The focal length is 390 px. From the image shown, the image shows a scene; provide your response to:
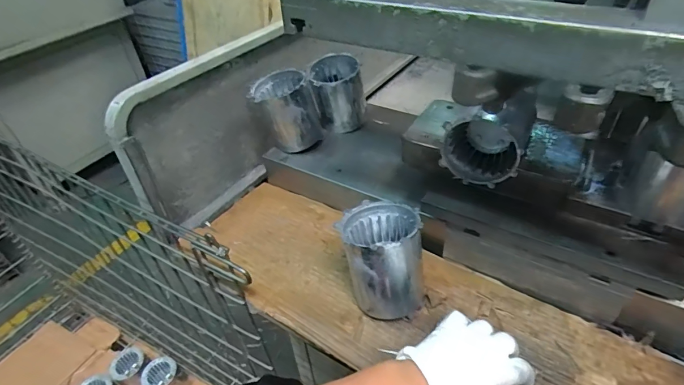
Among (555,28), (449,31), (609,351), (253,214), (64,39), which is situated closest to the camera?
(555,28)

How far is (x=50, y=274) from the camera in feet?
4.237

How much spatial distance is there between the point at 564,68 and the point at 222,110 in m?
0.500

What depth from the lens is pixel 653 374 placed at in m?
0.411

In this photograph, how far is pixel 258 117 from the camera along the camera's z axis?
698 mm

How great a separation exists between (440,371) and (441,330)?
45mm

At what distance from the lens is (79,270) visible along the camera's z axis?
135.7 cm

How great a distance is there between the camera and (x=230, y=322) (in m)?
0.605

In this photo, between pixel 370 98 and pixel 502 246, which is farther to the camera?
pixel 370 98

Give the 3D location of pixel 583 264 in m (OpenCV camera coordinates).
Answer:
(0.269, 0.080, 0.434)

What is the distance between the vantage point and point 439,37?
0.316 metres

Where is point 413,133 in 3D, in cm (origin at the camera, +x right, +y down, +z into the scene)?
(10.0, -8.2, 54.7)

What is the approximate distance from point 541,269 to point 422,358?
19.5cm

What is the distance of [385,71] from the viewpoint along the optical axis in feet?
3.505

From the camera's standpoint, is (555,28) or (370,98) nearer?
(555,28)

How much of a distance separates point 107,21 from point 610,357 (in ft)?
6.073

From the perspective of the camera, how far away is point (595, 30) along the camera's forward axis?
0.262 meters

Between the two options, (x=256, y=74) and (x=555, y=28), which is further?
(x=256, y=74)

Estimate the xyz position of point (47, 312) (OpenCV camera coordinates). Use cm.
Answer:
(-97.4, 39.8, 128.9)

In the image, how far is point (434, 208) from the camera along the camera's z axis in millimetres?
506

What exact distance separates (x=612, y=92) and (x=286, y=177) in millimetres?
516

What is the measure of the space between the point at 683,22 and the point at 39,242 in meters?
1.499

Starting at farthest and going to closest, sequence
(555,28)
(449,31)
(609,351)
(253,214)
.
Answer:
1. (253,214)
2. (609,351)
3. (449,31)
4. (555,28)
